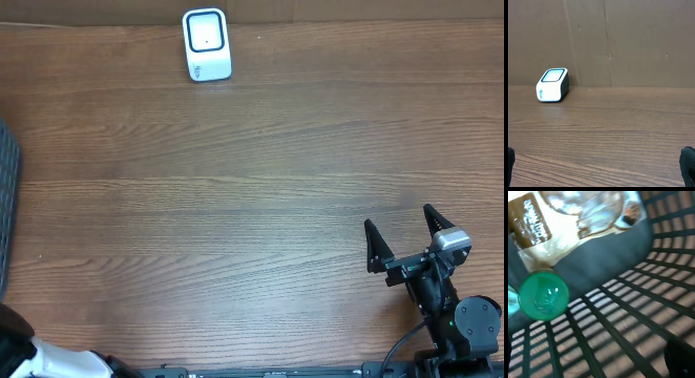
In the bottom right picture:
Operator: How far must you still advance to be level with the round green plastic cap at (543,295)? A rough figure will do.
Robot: 12cm
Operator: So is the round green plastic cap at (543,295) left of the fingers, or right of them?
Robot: left
